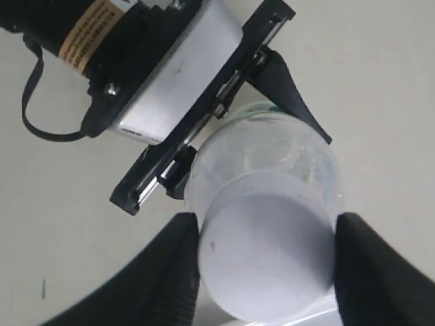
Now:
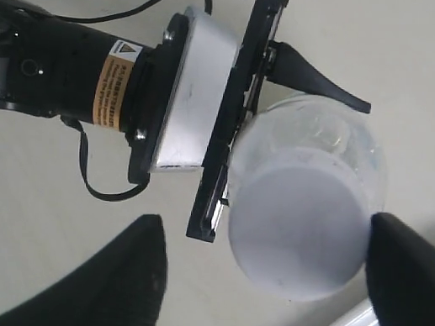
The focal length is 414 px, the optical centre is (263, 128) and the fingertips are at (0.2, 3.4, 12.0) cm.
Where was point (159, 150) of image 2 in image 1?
[127, 113]
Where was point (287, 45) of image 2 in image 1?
[279, 56]
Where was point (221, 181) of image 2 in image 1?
[165, 160]
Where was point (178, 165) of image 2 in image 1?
[140, 133]
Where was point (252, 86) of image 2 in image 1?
[231, 80]
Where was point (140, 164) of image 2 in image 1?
[101, 118]
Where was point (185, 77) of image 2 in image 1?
[180, 52]
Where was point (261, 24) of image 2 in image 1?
[261, 26]
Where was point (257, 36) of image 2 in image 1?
[253, 36]
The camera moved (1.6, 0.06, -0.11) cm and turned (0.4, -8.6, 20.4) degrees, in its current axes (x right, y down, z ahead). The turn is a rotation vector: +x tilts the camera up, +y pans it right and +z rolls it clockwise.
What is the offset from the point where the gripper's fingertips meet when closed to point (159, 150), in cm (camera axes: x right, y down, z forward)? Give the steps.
In image 1: (127, 113)
Lens distortion: small
With the camera's turn undone = (127, 113) rotated by (-0.4, 8.6, -20.4) degrees = (195, 152)
Shift in x = 195 - 159 = 36 px
Pixels from centre = 195 - 263 = -68 px
Depth = (focal length * move right - pixels from centre * move ahead) / shift = (414 * 1.6 - (-68) * (-0.11)) / 36 = (662.4 - 7.48) / 36 = 654.92 / 36 = 18.2 cm
Right of the camera = (x - centre x) * depth / focal length = (159 - 263) * 18.2 / 414 = -4.6 cm
Down from the camera = (y - centre y) * depth / focal length = (150 - 128) * 18.2 / 414 = 1.0 cm
From the fingertips = (right, down, depth) - fingertips = (-4.6, 1.0, 18.2) - (0.2, 3.4, 12.0) = (-4.8, -2.4, 6.2) cm
Is that point where the fingertips would close? no
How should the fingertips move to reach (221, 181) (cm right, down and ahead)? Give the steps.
In image 1: (165, 160)
Lens distortion: small
With the camera's turn undone = (165, 160) rotated by (-0.4, 8.6, -20.4) degrees = (245, 183)
Shift in x = 245 - 221 = 24 px
Pixels from centre = 245 - 263 = -18 px
Depth = (focal length * move right - pixels from centre * move ahead) / shift = (414 * 1.6 - (-18) * (-0.11)) / 24 = (662.4 - 1.98) / 24 = 660.42 / 24 = 27.5 cm
Right of the camera = (x - centre x) * depth / focal length = (221 - 263) * 27.5 / 414 = -2.8 cm
Down from the camera = (y - centre y) * depth / focal length = (181 - 128) * 27.5 / 414 = 3.5 cm
From the fingertips = (right, down, depth) - fingertips = (-2.8, 3.5, 27.5) - (0.2, 3.4, 12.0) = (-3.0, 0.1, 15.5) cm
Is that point where the fingertips would close? no
